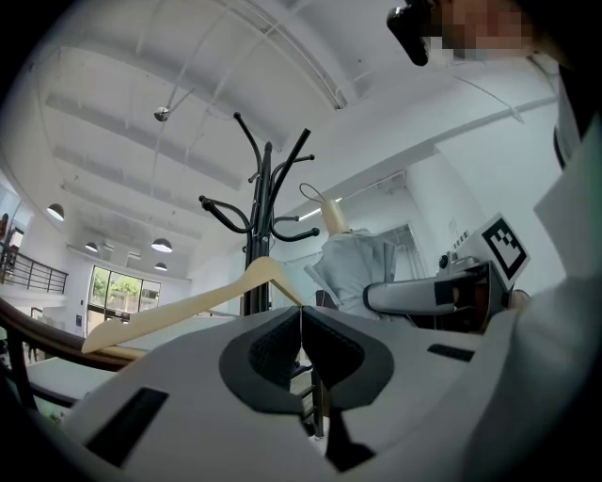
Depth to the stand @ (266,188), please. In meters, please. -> 0.354
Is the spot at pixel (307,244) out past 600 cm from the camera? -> no
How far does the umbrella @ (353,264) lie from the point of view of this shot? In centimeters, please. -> 13.4
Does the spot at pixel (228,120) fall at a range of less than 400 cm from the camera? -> yes
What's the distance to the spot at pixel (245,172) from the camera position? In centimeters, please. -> 280.3
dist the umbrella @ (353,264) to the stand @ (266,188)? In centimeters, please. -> 30.5
